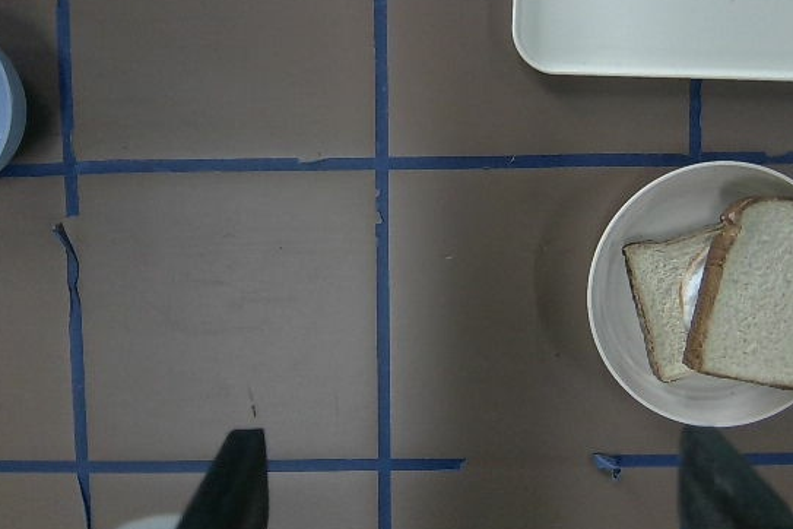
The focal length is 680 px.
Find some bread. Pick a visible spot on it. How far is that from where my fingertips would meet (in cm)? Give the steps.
Where the fingertips would meet: at (466, 445), depth ~ 16.0 cm
Bread: at (768, 287), depth ~ 47.7 cm
Forward = object depth - fingertip depth = 47.7 - 16.0 = 31.7 cm
Right of the fingertips ~ 23.7 cm
Down from the fingertips ~ 0.2 cm
Straight-line distance = sqrt(forward**2 + right**2 + down**2) = sqrt(31.7**2 + 23.7**2 + 0.2**2) = 39.6 cm
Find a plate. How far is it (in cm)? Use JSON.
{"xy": [688, 199], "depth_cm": 51.4}
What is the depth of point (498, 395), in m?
0.53
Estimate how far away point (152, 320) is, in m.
0.53
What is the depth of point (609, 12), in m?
0.51
